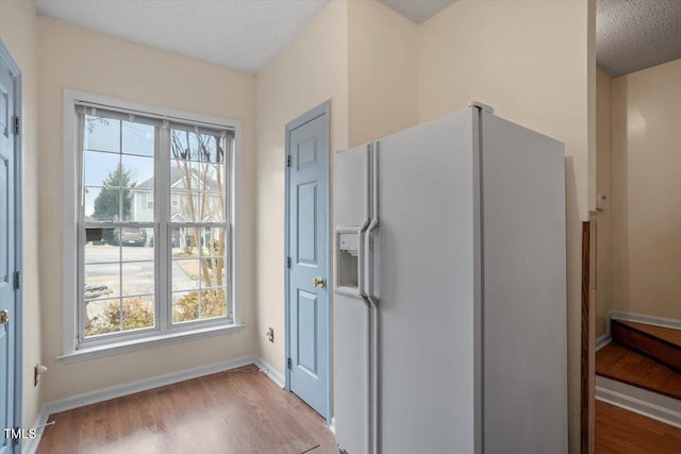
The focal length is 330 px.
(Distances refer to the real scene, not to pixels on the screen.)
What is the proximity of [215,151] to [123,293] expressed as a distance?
1463 mm

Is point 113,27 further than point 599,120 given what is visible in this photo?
No

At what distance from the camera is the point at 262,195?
316 centimetres

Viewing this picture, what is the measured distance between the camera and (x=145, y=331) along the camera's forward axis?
281 cm

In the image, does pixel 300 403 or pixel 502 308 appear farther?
pixel 300 403

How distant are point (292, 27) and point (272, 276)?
2016 mm

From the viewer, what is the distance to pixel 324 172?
231 cm

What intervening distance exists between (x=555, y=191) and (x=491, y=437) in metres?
1.08

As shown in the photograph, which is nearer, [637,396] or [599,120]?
[637,396]

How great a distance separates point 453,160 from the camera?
3.91 ft

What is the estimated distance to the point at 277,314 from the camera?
9.53 ft

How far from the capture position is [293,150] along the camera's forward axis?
8.75 feet

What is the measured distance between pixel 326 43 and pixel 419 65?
72cm

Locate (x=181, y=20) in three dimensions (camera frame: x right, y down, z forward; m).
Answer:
(-1.15, -1.49, 2.41)

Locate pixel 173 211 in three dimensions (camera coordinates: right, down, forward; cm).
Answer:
(-148, -14, 296)

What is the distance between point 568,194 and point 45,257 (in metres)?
3.32

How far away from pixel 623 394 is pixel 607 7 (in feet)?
8.74

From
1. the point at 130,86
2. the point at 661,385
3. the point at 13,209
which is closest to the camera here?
the point at 13,209

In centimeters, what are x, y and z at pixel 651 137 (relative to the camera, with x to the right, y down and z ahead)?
(291, -83, 311)

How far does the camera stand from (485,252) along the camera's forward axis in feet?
3.85

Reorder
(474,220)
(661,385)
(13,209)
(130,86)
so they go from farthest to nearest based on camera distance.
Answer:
1. (130,86)
2. (661,385)
3. (13,209)
4. (474,220)

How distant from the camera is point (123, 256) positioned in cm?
275

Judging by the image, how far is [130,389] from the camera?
265 cm
